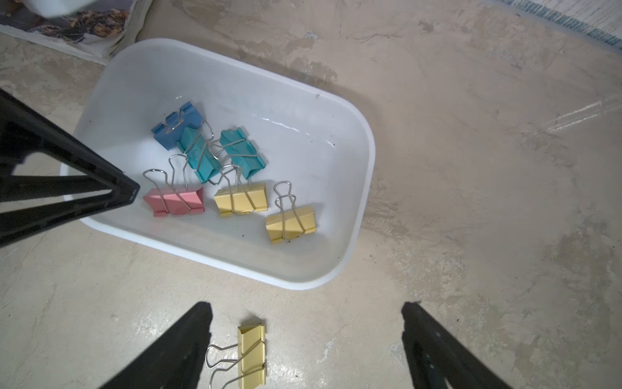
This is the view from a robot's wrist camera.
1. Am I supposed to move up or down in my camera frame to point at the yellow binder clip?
down
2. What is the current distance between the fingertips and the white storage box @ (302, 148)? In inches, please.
7.6
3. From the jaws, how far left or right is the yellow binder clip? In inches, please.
left 2.2
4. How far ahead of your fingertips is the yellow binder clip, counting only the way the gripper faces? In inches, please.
2.5
